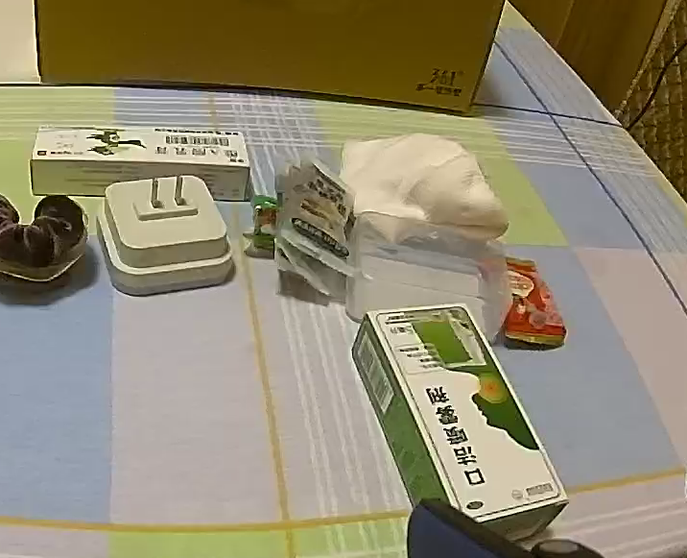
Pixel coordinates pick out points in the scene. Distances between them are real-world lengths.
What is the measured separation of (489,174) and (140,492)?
13.53 inches

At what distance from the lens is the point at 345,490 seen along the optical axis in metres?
0.292

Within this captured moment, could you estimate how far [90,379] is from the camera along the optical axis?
0.300m

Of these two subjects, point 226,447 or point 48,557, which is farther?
point 226,447

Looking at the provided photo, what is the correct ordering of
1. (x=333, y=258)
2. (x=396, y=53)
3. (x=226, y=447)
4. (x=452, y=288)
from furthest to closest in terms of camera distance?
(x=396, y=53), (x=452, y=288), (x=333, y=258), (x=226, y=447)

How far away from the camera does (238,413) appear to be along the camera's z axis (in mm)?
308

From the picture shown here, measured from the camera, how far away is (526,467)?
11.19 inches

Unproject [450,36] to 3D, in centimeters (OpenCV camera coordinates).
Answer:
(8.5, -17.7, 50.7)

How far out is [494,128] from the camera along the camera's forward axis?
559 mm

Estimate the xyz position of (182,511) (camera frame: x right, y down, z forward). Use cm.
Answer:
(-6.1, 9.1, 26.5)

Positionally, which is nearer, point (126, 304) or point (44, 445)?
point (44, 445)

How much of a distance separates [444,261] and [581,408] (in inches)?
4.51

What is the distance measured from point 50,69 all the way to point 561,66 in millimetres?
491

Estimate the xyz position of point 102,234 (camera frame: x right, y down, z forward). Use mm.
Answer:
(-122, -24, 350)

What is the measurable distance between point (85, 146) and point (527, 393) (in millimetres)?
276

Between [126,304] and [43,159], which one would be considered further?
[43,159]

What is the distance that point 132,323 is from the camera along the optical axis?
330 mm

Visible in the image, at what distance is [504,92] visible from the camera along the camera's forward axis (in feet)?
2.006

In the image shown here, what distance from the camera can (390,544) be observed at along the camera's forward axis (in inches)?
10.90

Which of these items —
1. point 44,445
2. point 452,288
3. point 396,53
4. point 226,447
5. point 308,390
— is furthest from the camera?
point 396,53

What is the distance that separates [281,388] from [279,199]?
0.109m

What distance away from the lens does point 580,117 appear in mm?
615

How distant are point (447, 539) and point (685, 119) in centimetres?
106.8
